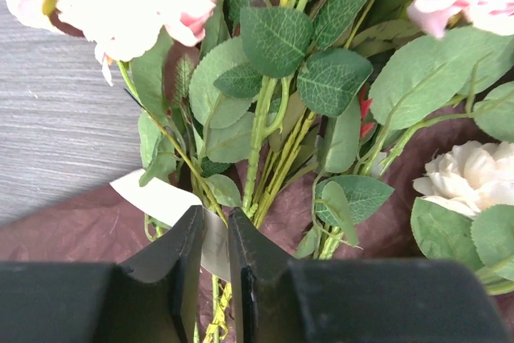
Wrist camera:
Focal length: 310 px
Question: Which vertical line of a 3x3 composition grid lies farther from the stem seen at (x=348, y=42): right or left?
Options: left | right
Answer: left

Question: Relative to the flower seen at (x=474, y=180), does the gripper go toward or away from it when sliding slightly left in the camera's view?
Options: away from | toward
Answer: away from

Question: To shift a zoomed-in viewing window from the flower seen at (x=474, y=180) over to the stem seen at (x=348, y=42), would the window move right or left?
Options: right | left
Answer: left

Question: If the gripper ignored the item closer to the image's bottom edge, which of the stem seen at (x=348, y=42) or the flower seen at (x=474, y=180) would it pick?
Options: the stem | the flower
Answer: the stem

